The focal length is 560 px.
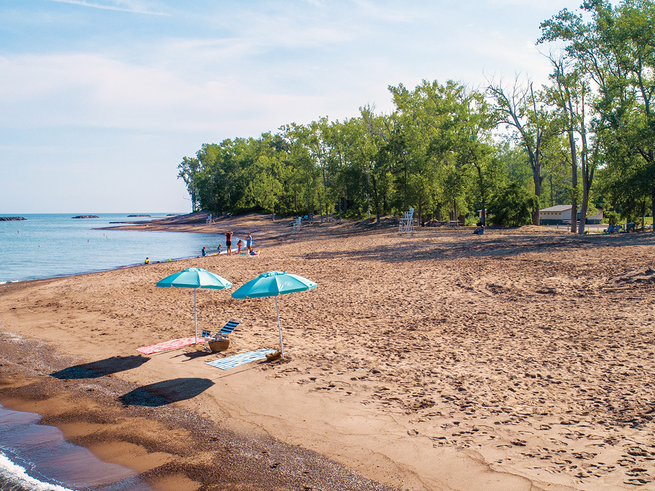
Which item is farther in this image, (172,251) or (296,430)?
(172,251)

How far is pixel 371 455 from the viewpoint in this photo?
8.13 m

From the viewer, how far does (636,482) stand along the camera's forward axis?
6779 mm

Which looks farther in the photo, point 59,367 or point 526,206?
point 526,206

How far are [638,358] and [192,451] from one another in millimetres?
9088

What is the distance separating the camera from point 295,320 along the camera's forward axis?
16.6 metres

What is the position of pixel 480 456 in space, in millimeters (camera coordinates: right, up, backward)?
(2215, -3060, -7749)

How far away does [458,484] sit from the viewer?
7.14 meters

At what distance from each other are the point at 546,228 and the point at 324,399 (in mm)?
36385

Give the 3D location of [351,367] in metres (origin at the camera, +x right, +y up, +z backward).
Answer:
(0.53, -2.68, -11.96)

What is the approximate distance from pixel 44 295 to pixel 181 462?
1954cm

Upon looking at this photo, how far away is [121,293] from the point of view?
2345 cm

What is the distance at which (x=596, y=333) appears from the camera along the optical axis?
1305 centimetres

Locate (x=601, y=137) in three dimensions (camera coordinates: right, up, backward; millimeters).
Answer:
(17198, 6729, -34676)

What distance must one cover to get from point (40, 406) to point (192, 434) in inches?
165

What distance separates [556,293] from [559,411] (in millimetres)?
9058

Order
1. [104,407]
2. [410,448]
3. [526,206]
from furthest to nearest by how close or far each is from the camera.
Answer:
[526,206]
[104,407]
[410,448]

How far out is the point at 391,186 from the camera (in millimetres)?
56032

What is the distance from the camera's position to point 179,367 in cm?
1307

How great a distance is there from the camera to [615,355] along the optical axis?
1149cm

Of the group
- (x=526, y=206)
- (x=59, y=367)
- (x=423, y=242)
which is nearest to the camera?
(x=59, y=367)

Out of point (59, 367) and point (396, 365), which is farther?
point (59, 367)

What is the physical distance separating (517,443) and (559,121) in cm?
3531
